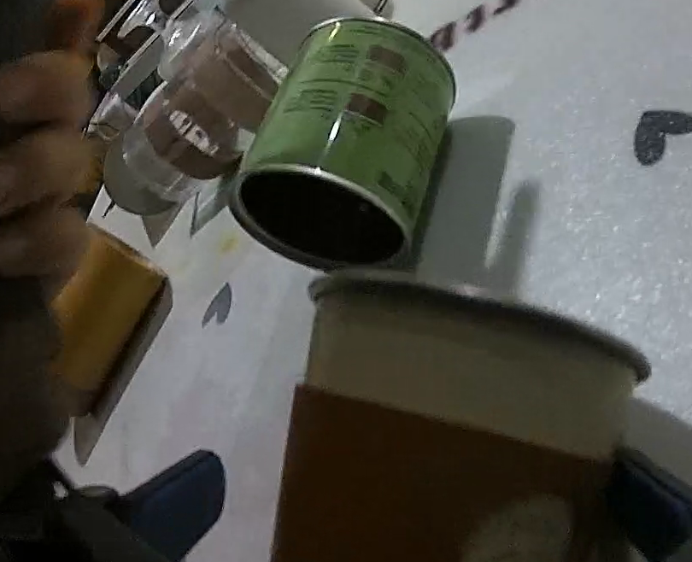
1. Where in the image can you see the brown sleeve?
<192, 107>
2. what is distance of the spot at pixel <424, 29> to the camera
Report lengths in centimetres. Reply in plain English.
35.5 centimetres, roughly.
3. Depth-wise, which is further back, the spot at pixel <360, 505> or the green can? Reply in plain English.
The green can is deeper.
